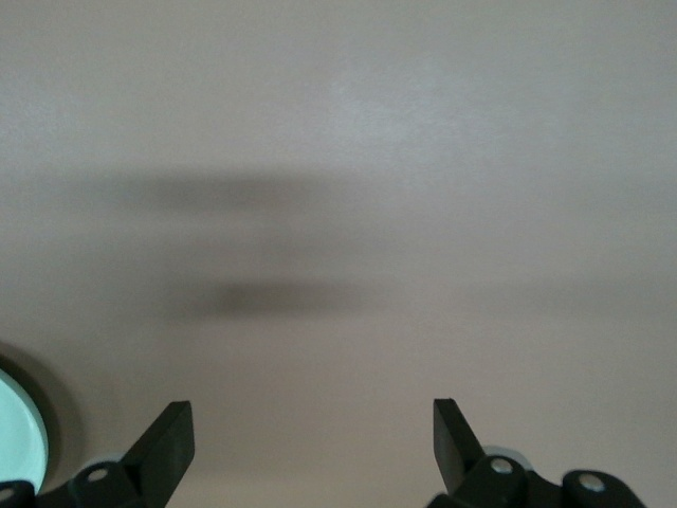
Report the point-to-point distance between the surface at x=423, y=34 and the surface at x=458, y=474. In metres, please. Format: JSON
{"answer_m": 0.301}

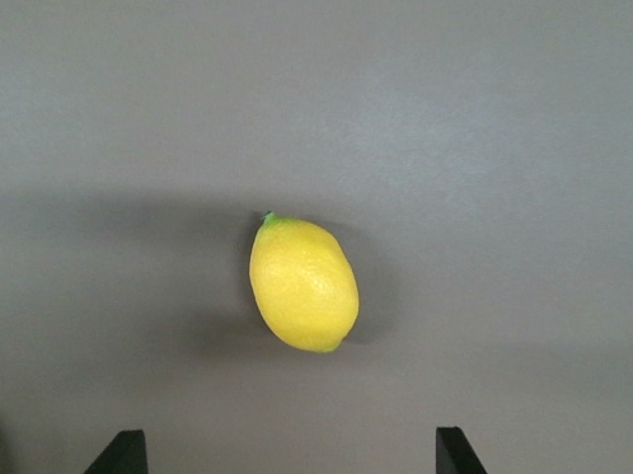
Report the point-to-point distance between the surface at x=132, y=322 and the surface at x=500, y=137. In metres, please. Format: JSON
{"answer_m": 0.273}

